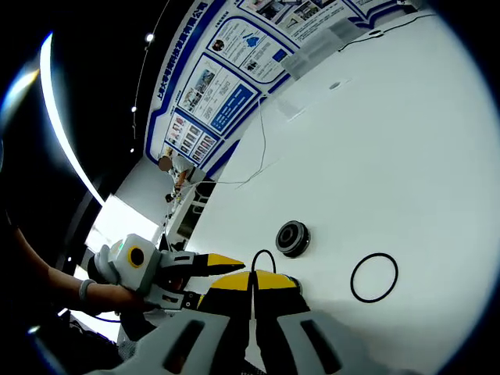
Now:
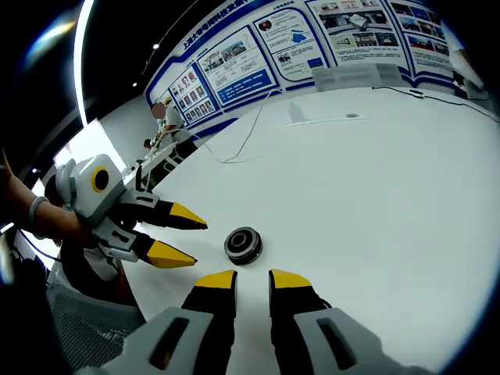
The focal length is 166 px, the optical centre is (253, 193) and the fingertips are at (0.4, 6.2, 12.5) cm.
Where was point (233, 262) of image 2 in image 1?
[288, 255]
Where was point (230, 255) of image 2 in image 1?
[282, 250]
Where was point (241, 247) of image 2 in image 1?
[291, 240]
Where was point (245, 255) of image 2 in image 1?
[296, 245]
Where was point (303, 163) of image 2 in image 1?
[314, 147]
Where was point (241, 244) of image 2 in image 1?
[290, 237]
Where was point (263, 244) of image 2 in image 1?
[310, 230]
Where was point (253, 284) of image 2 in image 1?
[314, 268]
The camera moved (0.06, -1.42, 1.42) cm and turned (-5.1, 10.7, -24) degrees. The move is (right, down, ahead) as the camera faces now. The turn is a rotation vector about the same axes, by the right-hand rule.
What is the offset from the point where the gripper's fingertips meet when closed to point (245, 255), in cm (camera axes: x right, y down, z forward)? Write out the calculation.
Match in image 1: (296, 245)
Lens distortion: too large to triangulate
Estimated depth ≈ 16.4 cm
Right of the camera ≈ -0.8 cm
Down from the camera ≈ 6.5 cm
Offset = (right, down, depth) - fingertips = (-0.8, 6.5, 16.4) - (0.4, 6.2, 12.5) = (-1.2, 0.3, 3.9) cm
Between the fingers? no
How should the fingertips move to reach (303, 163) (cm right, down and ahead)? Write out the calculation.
Match in image 1: (314, 147)
Lens distortion: small
Corrected for the turn = (314, 147) rotated by (5.1, -10.7, 24) degrees = (298, 156)
Parallax in y = 156 - 163 = -7 px, too small to triangulate
Estimated depth ≈ 28.3 cm
Right of the camera ≈ 9.0 cm
Down from the camera ≈ -5.2 cm
Offset = (right, down, depth) - fingertips = (9.0, -5.2, 28.3) - (0.4, 6.2, 12.5) = (8.6, -11.4, 15.8) cm
Between the fingers? no
